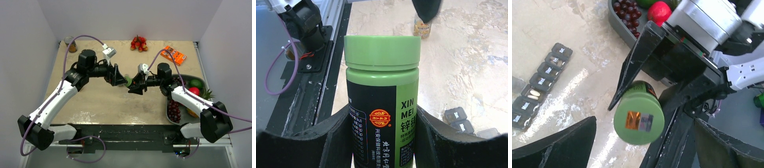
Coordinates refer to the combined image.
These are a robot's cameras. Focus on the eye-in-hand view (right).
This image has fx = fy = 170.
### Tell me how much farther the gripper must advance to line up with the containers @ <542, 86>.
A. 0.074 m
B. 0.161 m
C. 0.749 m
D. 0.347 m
B

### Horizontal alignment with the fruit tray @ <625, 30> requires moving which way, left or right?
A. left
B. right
A

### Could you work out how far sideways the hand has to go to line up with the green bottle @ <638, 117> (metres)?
Left: 0.005 m.

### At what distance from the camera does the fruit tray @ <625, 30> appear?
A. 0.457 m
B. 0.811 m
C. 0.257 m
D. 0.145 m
A

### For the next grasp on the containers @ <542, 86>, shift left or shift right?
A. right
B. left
B

